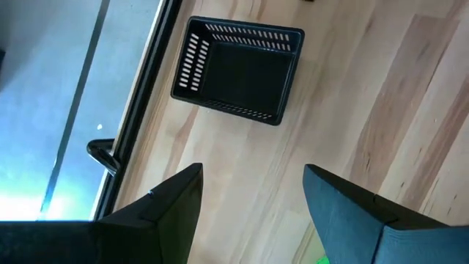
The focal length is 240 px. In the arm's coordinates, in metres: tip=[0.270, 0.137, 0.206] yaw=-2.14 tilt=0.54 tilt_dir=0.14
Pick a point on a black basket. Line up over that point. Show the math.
Black basket: at (239, 55)
Where the gripper would land: (305, 156)
Gap right in the image: about -0.089 m
Gap up in the image: about 0.147 m
Image right, in the arm's axes = (cos(yaw), sin(yaw)) = (cos(-2.14), sin(-2.14)) = (-0.539, -0.842)
Image up, in the arm's axes = (-sin(yaw), cos(yaw)) = (0.842, -0.539)
Move = gap right * image right + gap up * image up = -0.089 * (-0.539, -0.842) + 0.147 * (0.842, -0.539) = (0.172, -0.004) m
New position = tip + move = (0.270, 0.137) + (0.172, -0.004) = (0.442, 0.133) m
Distance to move = sqrt(0.172^2 + (-0.004)^2) = 0.172 m
Lined up before the move (within 0.02 m)? 0.172 >= 0.02, so no
